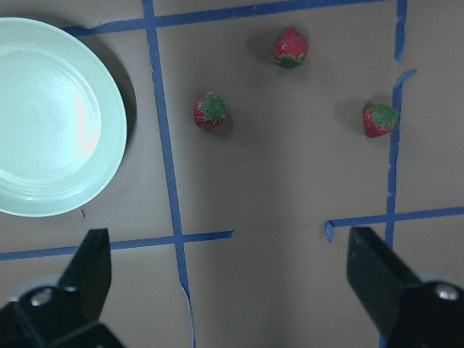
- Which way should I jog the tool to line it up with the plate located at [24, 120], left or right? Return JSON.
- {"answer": "left"}
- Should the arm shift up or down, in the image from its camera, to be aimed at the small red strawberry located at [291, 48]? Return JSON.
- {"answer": "up"}
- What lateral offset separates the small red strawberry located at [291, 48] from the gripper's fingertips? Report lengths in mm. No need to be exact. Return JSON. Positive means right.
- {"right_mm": 66}
